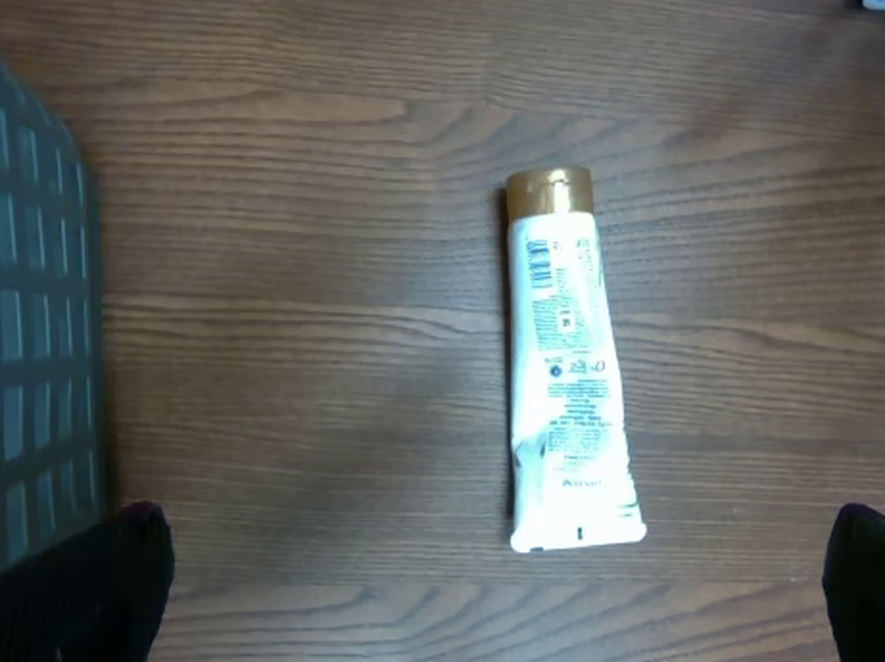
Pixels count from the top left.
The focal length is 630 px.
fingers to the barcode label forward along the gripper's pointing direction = 24.2 centimeters.
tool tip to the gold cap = 25.9 centimeters.
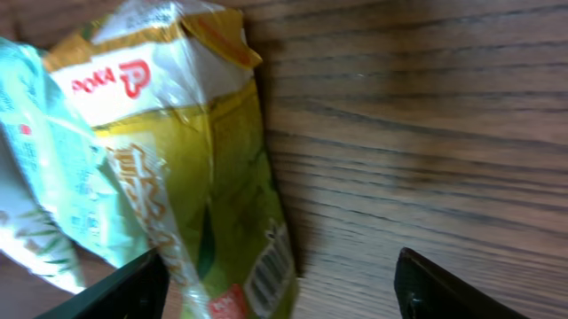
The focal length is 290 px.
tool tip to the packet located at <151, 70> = 6.9 centimeters.
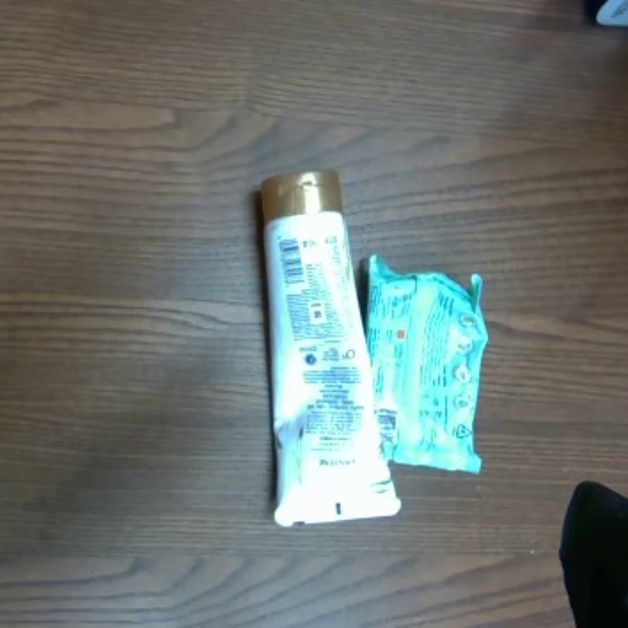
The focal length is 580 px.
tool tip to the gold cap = 25.9 centimeters.
